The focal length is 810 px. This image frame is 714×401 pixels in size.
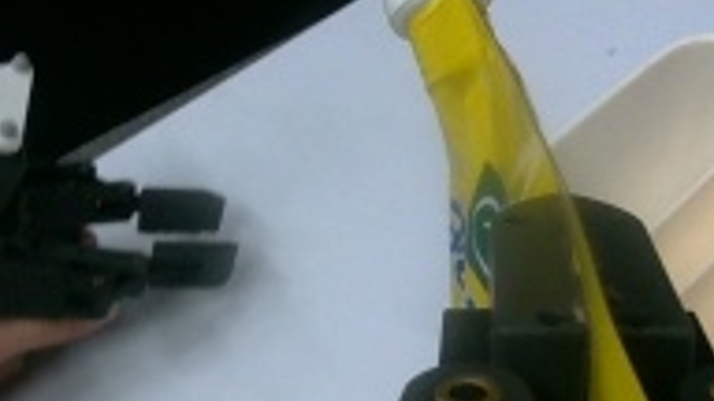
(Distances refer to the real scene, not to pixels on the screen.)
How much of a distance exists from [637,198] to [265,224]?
205 millimetres

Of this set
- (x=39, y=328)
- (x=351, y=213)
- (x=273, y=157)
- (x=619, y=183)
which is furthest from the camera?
(x=273, y=157)

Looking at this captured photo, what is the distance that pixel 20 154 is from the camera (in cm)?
33.8

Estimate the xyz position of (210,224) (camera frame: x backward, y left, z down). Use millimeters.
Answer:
(-427, 73, 13)

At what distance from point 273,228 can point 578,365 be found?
0.38 metres

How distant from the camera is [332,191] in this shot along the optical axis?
1.493ft

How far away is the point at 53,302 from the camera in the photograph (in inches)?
14.03

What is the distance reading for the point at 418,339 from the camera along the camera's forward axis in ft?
1.22

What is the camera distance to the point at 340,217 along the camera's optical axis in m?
0.44

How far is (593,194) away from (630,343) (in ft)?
0.83

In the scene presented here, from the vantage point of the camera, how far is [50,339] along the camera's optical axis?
0.38 metres

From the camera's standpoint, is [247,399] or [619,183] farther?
[247,399]

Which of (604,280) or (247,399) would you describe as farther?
(247,399)

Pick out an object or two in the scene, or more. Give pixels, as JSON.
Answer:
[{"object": "yellow film", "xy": [481, 109]}]

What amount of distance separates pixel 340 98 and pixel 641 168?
0.23m

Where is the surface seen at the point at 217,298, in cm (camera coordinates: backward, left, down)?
(-42.6, 6.9, 5.1)

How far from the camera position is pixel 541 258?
9.0 centimetres

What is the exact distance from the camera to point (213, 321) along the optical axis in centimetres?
41.6
